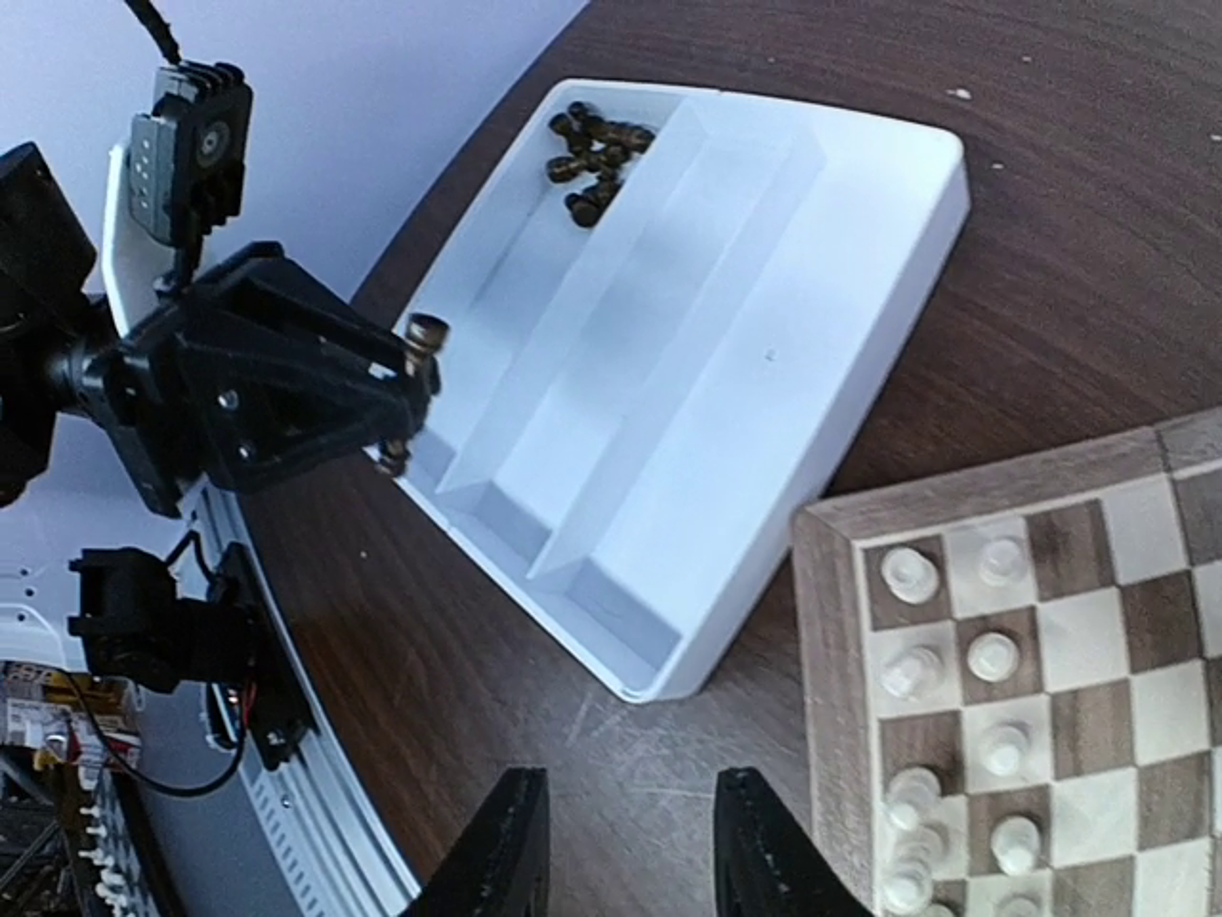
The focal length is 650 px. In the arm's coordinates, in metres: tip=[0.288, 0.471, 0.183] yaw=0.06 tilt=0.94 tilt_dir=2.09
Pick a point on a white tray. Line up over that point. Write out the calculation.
White tray: at (663, 373)
Spot straight below the gripper: (843, 740)
Offset right in the image: about -0.061 m
Offset up in the image: about 0.158 m
Image right, in the arm's axes = (cos(yaw), sin(yaw)) = (cos(0.06), sin(0.06)) = (0.998, 0.060)
Image up, in the arm's axes = (-sin(yaw), cos(yaw)) = (-0.060, 0.998)
Move = offset right * image right + offset up * image up = -0.061 * (0.998, 0.060) + 0.158 * (-0.060, 0.998) = (-0.070, 0.154) m
Target = tip + move = (0.288, 0.471) + (-0.070, 0.154) = (0.218, 0.625) m
Length of the move = sqrt((-0.070)^2 + 0.154^2) = 0.169 m
Lined up to begin with (within 0.02 m)? 0.169 >= 0.02, so no
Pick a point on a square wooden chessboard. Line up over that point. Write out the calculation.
Square wooden chessboard: at (1096, 597)
Spot straight below the gripper: (843, 740)
Offset right in the image: about 0.094 m
Offset up in the image: about 0.035 m
Image right, in the arm's axes = (cos(yaw), sin(yaw)) = (cos(0.06), sin(0.06)) = (0.998, 0.060)
Image up, in the arm's axes = (-sin(yaw), cos(yaw)) = (-0.060, 0.998)
Move = offset right * image right + offset up * image up = 0.094 * (0.998, 0.060) + 0.035 * (-0.060, 0.998) = (0.092, 0.041) m
Target = tip + move = (0.288, 0.471) + (0.092, 0.041) = (0.380, 0.512) m
Length of the move = sqrt(0.092^2 + 0.041^2) = 0.101 m
Lined up to begin with (within 0.02 m)? 0.101 >= 0.02, so no
